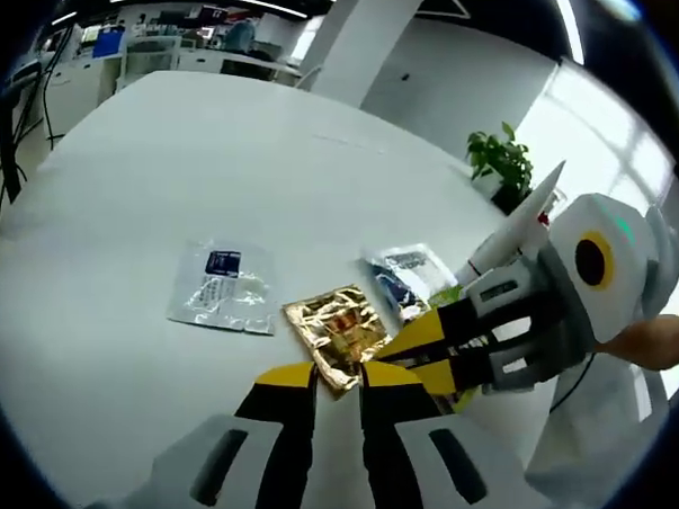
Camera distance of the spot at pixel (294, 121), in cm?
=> 42.1 centimeters.
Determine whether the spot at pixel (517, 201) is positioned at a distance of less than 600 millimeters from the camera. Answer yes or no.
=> No.
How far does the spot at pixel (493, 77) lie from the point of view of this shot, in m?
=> 1.706 meters.
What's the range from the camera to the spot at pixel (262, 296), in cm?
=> 14.1 centimeters.
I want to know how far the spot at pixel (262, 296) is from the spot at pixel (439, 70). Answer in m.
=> 3.399 meters.
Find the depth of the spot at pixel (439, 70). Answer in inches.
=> 85.4 inches.
